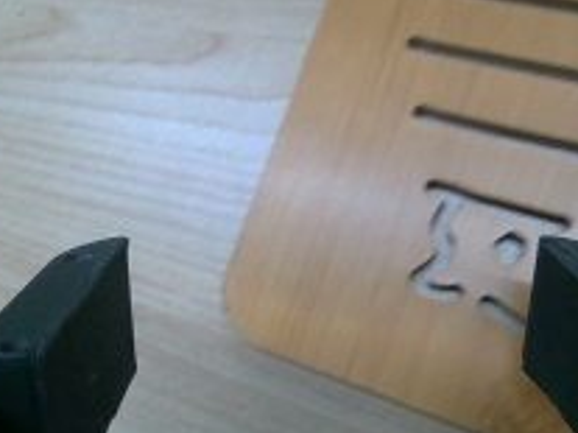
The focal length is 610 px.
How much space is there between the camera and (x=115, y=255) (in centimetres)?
9.2

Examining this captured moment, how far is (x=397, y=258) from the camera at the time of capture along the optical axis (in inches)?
5.02

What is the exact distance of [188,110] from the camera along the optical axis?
0.150 m

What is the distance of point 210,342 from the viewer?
134 mm

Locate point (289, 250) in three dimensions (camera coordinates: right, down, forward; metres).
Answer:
(0.000, 0.008, 0.134)

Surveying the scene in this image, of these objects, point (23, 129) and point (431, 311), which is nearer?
point (431, 311)

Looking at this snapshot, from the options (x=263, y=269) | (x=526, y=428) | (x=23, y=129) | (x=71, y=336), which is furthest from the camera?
(x=23, y=129)

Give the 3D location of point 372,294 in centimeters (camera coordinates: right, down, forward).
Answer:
(1.7, 1.6, 12.7)

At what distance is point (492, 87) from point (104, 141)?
0.093 m

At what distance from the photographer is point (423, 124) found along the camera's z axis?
0.436 ft

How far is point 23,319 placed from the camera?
7.3 centimetres

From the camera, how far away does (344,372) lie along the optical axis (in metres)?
0.124

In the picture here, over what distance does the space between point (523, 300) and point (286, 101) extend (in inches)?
2.67

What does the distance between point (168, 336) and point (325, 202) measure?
0.047 metres

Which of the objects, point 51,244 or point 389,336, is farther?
point 51,244

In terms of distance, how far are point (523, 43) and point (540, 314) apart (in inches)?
2.60

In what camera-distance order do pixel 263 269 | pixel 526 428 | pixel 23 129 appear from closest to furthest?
pixel 526 428, pixel 263 269, pixel 23 129

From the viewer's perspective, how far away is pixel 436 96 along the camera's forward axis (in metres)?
0.133

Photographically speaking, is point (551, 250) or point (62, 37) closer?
point (551, 250)

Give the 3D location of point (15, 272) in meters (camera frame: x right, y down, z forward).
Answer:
(-0.070, 0.014, 0.152)

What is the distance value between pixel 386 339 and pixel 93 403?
0.064m

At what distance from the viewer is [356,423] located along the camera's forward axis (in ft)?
0.400

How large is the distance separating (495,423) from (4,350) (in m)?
0.089
